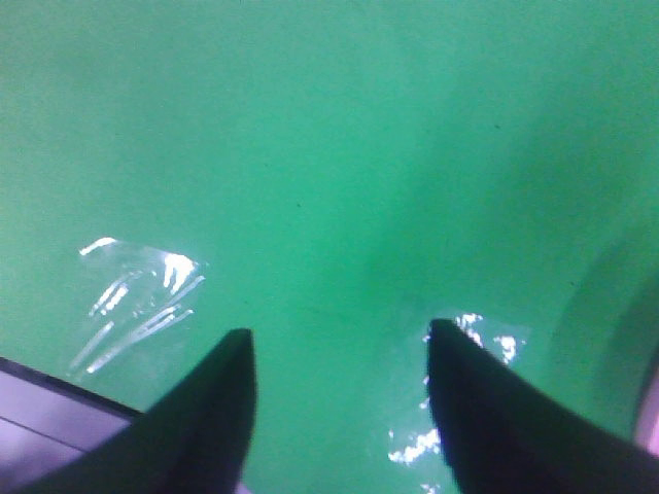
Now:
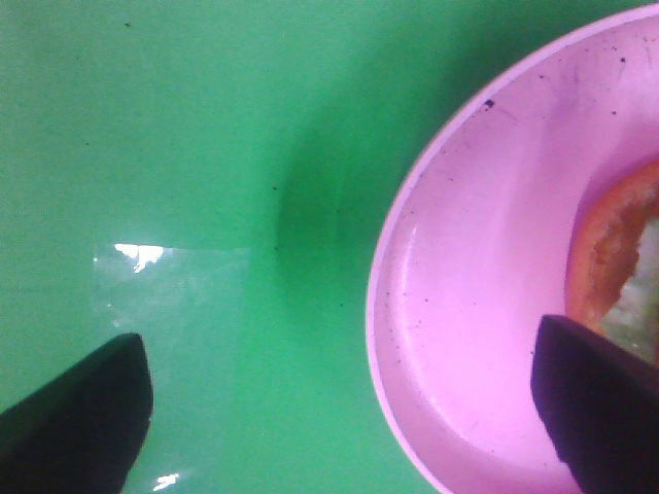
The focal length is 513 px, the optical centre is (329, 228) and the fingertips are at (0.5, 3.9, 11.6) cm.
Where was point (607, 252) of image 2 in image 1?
out of view
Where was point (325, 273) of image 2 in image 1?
[590, 367]
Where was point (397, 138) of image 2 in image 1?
out of view
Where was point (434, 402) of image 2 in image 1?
out of view
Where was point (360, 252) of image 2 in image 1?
[627, 358]
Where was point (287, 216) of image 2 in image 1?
[573, 310]
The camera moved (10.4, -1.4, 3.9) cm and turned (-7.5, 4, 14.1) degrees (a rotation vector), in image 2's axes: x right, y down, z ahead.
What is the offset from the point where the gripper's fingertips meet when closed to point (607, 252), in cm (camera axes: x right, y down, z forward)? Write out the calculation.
In image 1: out of view, so can't triangulate
Depth by eye ~ 18.7 cm
Right of the camera = (x - centre x) * depth / focal length = (607 - 329) * 18.7 / 513 = 10.1 cm
Down from the camera = (y - centre y) * depth / focal length = (252 - 228) * 18.7 / 513 = 0.9 cm
From the fingertips = (right, down, depth) - fingertips = (10.1, 0.9, 18.7) - (0.5, 3.9, 11.6) = (9.6, -3.0, 7.1) cm
Would closing now pinch that exact spot? no
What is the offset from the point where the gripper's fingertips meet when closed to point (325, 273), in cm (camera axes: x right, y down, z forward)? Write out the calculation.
In image 1: (590, 367)
Lens distortion: small
With the camera's turn undone = (590, 367) rotated by (7.5, -4, -14.1) degrees = (559, 235)
Disparity in x = 559 - 325 = 234 px
Pixels from centre = 559 - 329 = 230 px
Depth = (focal length * move right - pixels from centre * move ahead) / disparity = (513 * 10.4 - 230 * 3.9) / 234 = (5335.2 - 897) / 234 = 4438.2 / 234 = 19.0 cm
Right of the camera = (x - centre x) * depth / focal length = (325 - 329) * 19.0 / 513 = -0.1 cm
Down from the camera = (y - centre y) * depth / focal length = (273 - 228) * 19.0 / 513 = 1.7 cm
From the fingertips = (right, down, depth) - fingertips = (-0.1, 1.7, 19.0) - (0.5, 3.9, 11.6) = (-0.6, -2.2, 7.4) cm
Would closing now pinch that exact spot? no
